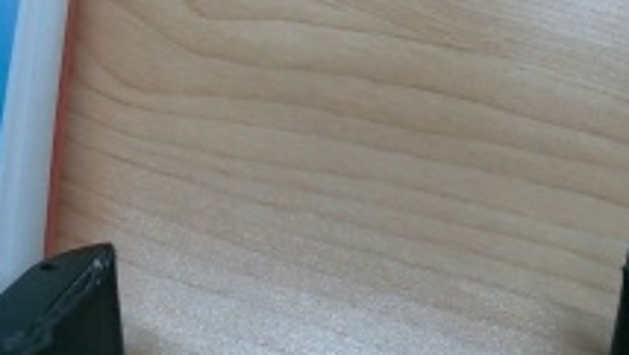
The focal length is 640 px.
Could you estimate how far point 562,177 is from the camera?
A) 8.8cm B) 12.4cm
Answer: B)
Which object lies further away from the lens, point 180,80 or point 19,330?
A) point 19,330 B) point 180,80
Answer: B)
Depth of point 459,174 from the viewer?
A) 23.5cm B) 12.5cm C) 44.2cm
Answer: B)
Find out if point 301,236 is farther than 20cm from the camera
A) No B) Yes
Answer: A)
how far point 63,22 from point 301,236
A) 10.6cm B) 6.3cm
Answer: B)
